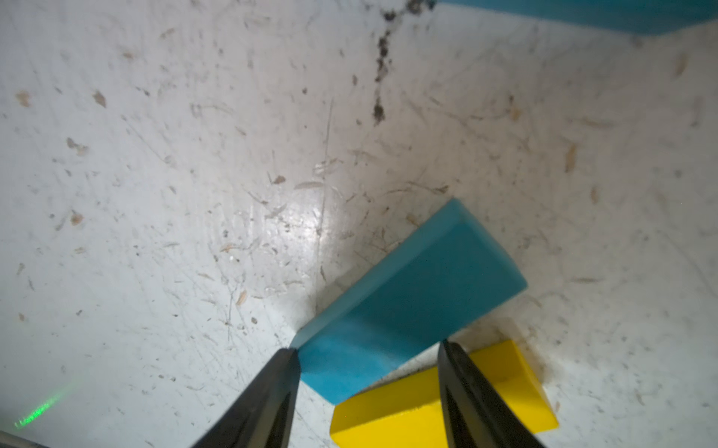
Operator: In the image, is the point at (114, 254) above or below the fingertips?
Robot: The point at (114, 254) appears above the fingertips in the image.
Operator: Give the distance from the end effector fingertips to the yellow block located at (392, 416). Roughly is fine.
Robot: Looks like 0.03 metres.
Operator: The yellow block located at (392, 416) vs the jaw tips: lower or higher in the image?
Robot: The yellow block located at (392, 416) is lower in the image.
